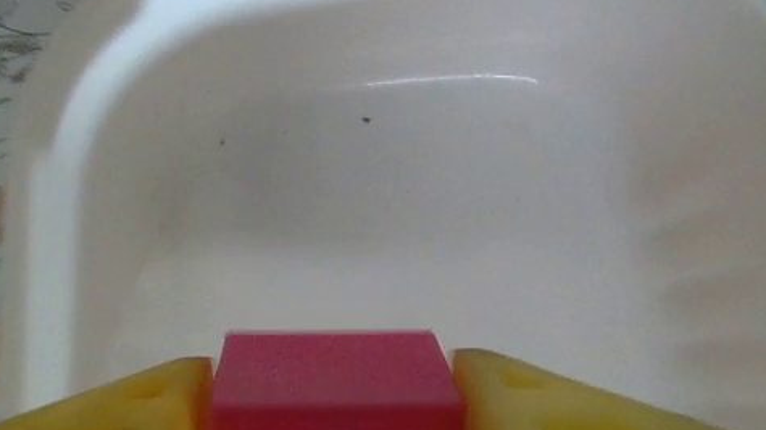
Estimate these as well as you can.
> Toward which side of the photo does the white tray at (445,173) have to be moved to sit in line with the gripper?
left
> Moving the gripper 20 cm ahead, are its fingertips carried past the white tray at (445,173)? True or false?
True
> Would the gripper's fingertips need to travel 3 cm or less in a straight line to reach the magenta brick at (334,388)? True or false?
True
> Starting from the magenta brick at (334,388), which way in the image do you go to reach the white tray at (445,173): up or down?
up
